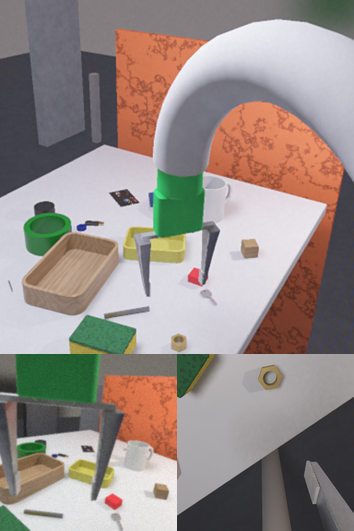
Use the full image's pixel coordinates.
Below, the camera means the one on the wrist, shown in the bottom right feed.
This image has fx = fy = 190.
Depth-wise, the spot at pixel (275,507) exceeds the spot at pixel (182,407) by 36 centimetres.
Relative to the camera, the spot at pixel (188,467) sits at a depth of 30 centimetres.
Taking the nut at pixel (272,384) as the reference, the spot at pixel (263,447) is farther away by 5 centimetres.
